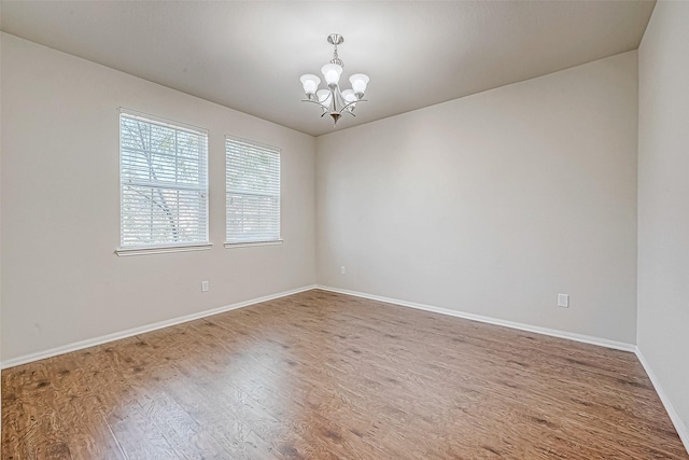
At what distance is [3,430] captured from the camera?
1.65 meters

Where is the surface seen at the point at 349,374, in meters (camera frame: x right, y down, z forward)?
(0.04, 1.10, 2.31)

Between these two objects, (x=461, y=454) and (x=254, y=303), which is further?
(x=254, y=303)

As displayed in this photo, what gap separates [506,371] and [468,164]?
227cm

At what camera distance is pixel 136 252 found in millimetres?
3104

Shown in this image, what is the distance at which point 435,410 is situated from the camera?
1.86 meters

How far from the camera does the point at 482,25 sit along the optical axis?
7.56 ft

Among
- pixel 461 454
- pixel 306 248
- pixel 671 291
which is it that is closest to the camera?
pixel 461 454

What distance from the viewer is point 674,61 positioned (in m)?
1.80

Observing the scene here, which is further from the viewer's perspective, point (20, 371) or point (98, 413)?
point (20, 371)

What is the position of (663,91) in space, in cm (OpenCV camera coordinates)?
(211, -92, 200)

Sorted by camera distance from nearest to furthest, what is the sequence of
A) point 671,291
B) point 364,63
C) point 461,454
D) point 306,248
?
point 461,454, point 671,291, point 364,63, point 306,248

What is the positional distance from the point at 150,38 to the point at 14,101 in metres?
1.20

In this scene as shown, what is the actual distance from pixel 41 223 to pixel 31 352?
108 cm

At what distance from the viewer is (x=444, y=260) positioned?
3.83 meters

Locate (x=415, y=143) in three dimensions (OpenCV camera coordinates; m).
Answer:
(0.95, -1.16, 4.06)

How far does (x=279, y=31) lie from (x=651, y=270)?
3338 millimetres

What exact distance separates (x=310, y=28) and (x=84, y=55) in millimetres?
2092

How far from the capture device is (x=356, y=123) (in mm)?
4562

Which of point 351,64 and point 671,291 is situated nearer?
point 671,291

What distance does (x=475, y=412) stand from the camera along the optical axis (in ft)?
6.07

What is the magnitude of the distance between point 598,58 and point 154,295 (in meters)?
4.94

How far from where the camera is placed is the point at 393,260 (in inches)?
170
